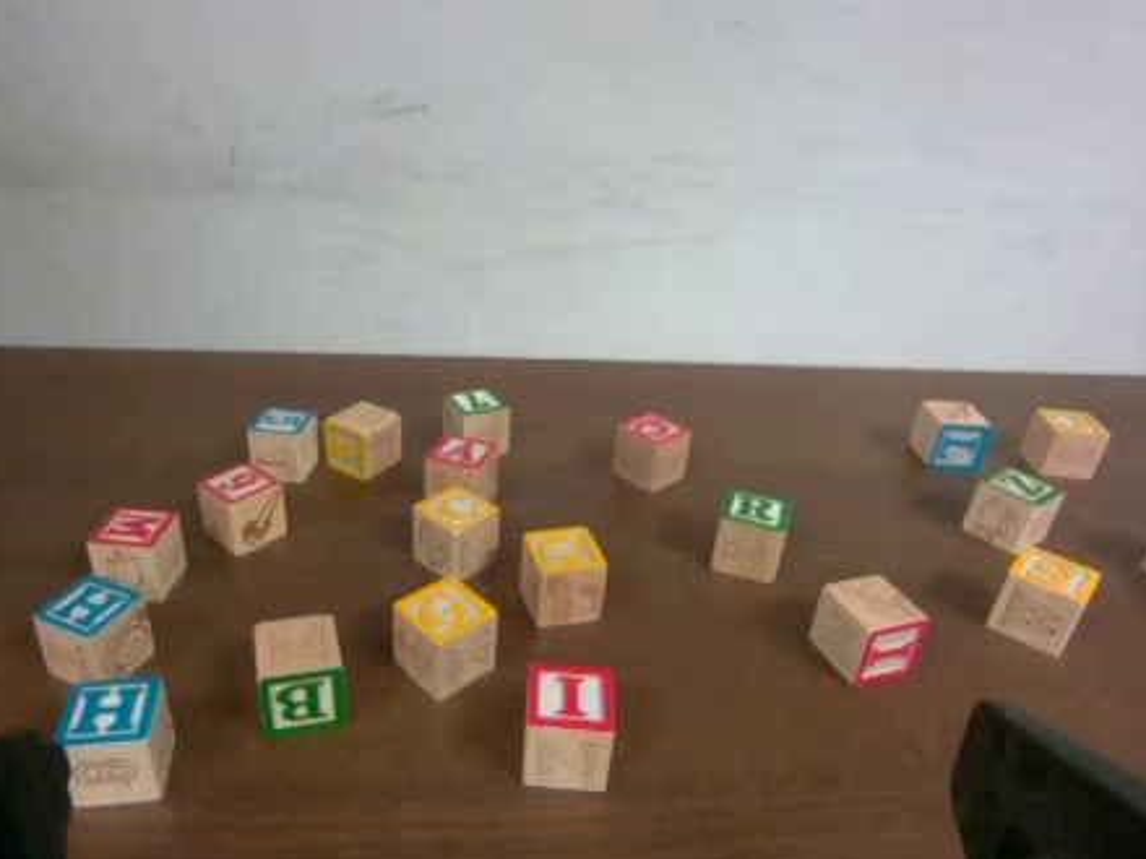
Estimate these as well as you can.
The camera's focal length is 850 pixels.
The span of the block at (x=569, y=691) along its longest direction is 4.2 cm.
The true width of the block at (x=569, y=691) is 2.9 cm.
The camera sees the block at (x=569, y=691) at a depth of 29.4 cm.
